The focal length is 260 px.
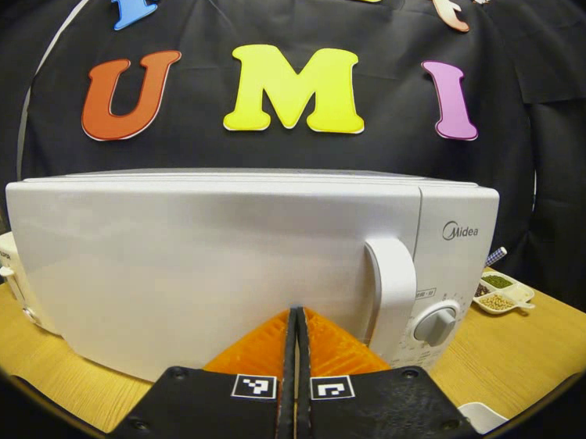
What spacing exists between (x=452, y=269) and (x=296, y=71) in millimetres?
591

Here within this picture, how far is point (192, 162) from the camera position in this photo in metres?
0.526

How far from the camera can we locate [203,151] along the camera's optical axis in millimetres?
524

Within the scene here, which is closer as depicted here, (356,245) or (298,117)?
(356,245)

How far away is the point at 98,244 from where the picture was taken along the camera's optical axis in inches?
4.78

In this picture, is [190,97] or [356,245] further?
[190,97]

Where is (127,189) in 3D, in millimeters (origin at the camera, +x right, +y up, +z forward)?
(-91, 17, 115)

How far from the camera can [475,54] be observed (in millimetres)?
484

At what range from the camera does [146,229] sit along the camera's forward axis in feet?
0.396

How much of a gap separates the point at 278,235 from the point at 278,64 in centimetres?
58.0

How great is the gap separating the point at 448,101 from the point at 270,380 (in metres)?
0.754

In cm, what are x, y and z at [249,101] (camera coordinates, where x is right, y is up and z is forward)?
(-10.3, 30.7, 51.5)

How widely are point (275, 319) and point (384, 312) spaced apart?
5.8 centimetres

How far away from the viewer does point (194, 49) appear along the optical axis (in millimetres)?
473

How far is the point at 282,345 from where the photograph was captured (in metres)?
0.103

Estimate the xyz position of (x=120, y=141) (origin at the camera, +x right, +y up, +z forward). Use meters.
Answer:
(-0.434, 0.209, 0.488)

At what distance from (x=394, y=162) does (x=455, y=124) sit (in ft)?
0.793

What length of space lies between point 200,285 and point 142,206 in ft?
0.194

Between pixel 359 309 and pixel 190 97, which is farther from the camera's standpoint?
pixel 190 97

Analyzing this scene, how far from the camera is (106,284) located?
0.129m

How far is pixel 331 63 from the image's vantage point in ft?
1.658
